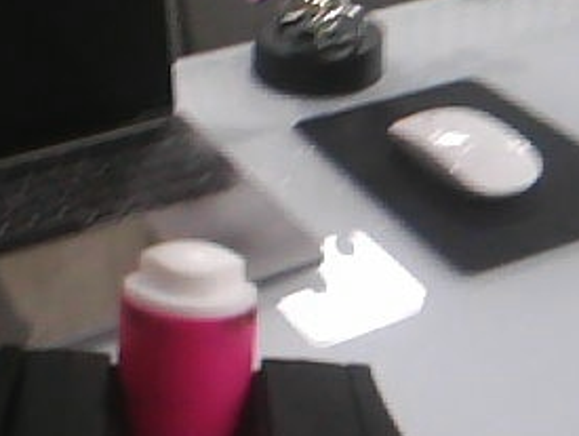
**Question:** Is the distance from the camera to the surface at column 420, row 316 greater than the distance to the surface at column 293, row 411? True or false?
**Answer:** true

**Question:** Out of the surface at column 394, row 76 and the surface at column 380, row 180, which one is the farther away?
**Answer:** the surface at column 394, row 76

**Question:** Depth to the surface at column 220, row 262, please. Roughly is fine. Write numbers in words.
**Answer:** eleven centimetres

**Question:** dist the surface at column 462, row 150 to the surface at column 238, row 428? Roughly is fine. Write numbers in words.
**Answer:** fifty-eight centimetres

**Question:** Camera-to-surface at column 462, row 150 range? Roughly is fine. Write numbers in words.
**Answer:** sixty-eight centimetres

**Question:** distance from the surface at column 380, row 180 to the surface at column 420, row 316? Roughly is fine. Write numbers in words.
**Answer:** fourteen centimetres

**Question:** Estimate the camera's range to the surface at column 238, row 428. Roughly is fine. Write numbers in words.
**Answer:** eleven centimetres

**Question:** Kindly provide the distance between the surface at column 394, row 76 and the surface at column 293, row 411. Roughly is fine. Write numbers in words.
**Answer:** seventy-four centimetres

